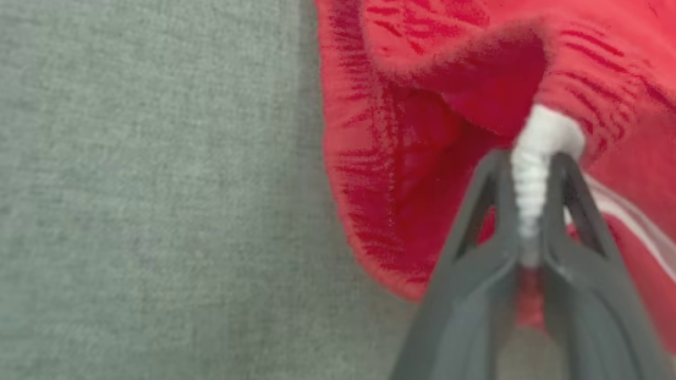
> Camera-to-spot at pixel <170, 143> range?
about 14.7 cm
> the spot at pixel <27, 357> further from lens than the spot at pixel <207, 75>
(Y/N)
N
> Distance from camera to the spot at pixel <150, 259>: does it exceed 30 cm? (Y/N)
N
